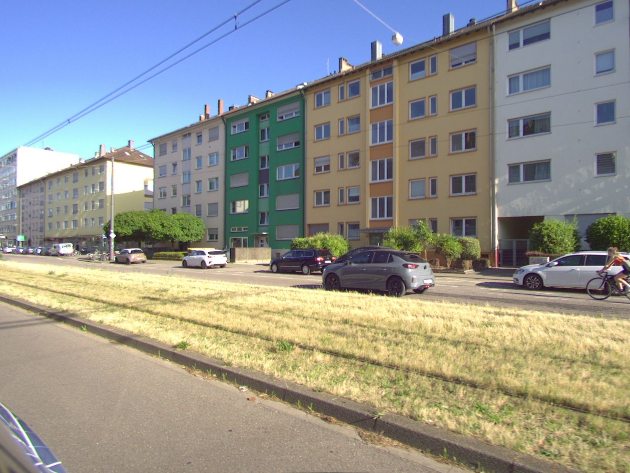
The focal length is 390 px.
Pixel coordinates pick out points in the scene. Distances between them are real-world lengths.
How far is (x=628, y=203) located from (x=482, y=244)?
787 centimetres

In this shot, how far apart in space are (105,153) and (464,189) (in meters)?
68.8

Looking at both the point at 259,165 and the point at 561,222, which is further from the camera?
the point at 259,165

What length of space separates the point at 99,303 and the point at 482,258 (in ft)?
73.8

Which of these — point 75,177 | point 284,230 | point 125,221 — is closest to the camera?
point 284,230

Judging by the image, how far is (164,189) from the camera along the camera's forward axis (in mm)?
53020

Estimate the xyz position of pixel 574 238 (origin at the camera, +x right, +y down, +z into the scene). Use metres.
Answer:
(13.23, 0.11, 19.45)

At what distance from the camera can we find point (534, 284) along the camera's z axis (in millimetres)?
14704

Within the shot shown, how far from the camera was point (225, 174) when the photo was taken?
43.5m

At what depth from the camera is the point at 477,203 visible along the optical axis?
996 inches

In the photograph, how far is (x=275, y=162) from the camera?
38335 mm

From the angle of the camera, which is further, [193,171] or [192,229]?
[193,171]

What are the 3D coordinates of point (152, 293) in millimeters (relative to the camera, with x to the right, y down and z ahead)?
(-4182, 1442, 10358)

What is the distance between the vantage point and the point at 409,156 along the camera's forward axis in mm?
28777

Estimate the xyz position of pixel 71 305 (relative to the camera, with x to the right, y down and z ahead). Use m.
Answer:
(-5.22, 1.43, 8.69)

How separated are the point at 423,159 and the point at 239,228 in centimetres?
2153

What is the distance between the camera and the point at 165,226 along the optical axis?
4110 centimetres

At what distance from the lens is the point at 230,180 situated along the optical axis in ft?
142

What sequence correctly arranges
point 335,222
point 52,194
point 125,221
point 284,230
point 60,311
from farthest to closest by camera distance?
point 52,194 > point 125,221 > point 284,230 > point 335,222 > point 60,311

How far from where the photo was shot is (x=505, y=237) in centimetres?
2569

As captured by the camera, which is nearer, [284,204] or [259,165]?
[284,204]

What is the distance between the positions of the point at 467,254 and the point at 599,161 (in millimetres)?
8585

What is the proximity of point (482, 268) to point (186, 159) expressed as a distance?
39544mm
